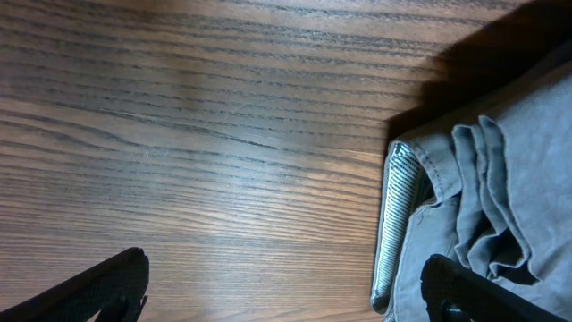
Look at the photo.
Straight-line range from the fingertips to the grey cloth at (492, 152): 0.10 meters.
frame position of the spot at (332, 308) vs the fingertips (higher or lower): Lower.
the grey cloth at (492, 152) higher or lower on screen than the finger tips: Higher.
